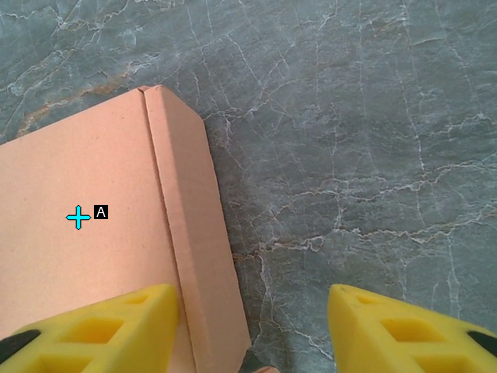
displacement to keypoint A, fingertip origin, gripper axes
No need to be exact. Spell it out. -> Left by six centimetres, then up by two centimetres, then forward by two centimetres
